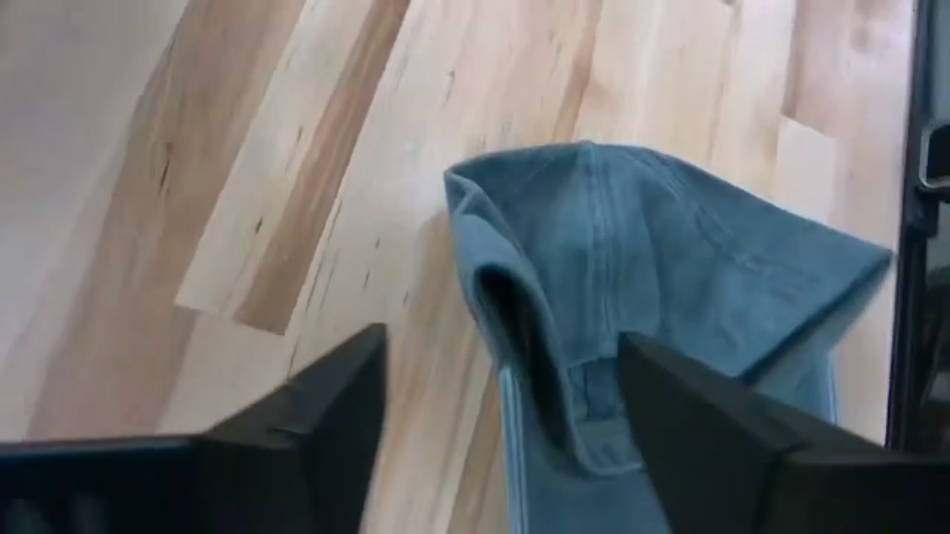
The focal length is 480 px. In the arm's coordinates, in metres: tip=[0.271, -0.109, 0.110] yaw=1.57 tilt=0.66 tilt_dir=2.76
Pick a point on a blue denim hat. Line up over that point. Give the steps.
Blue denim hat: pixel (615, 244)
Spot straight below the gripper: (430, 377)
Error right in the image ~ 0.080 m
Error up in the image ~ 0.060 m
Image right, in the arm's axes = (cos(yaw), sin(yaw)) = (cos(1.57), sin(1.57)) = (0.001, 1.000)
Image up, in the arm's axes = (-sin(yaw), cos(yaw)) = (-1.000, 0.001)
Move = error right * image right + error up * image up = 0.080 * (0.001, 1.000) + 0.060 * (-1.000, 0.001) = (-0.060, 0.080) m
Target = tip + move = (0.271, -0.109) + (-0.060, 0.080) = (0.211, -0.029) m
Distance to move = sqrt((-0.060)**2 + 0.080**2) = 0.100 m
Lined up already (within 0.02 m)? 0.100 >= 0.02, so no
